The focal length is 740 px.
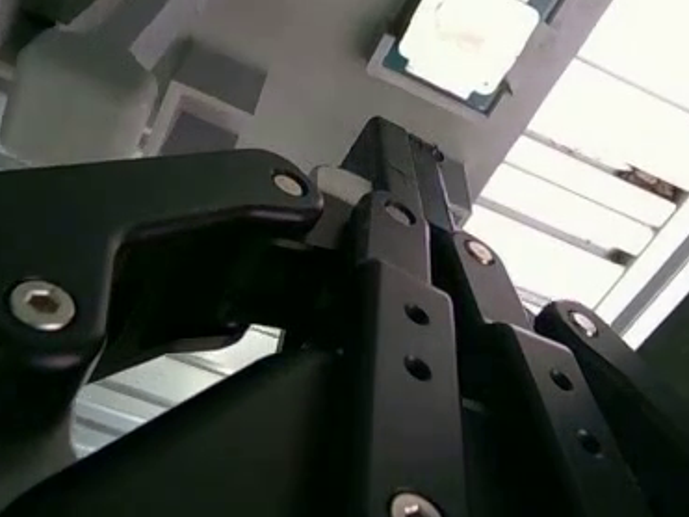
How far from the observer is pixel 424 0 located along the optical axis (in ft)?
0.870

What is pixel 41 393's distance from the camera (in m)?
0.071

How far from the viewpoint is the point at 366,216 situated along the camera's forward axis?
12.4 cm

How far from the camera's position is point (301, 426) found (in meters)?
0.081

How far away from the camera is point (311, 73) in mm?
298

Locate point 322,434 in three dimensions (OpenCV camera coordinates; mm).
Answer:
(-2, 19, 81)

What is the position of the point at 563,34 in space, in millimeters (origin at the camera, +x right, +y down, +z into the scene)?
(87, -88, 285)

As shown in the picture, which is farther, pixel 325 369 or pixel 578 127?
pixel 578 127

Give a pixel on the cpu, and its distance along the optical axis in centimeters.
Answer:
(465, 36), 27.2 centimeters

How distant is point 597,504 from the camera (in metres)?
0.078

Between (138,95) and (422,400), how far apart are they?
0.110 metres

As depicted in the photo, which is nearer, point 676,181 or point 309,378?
point 309,378

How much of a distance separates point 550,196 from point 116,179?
0.271 metres

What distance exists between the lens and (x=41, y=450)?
7.3cm

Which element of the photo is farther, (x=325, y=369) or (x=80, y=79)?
(x=80, y=79)

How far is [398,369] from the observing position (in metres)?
0.085

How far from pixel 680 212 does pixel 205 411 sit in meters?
0.315

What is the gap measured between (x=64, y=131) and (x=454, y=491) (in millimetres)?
127
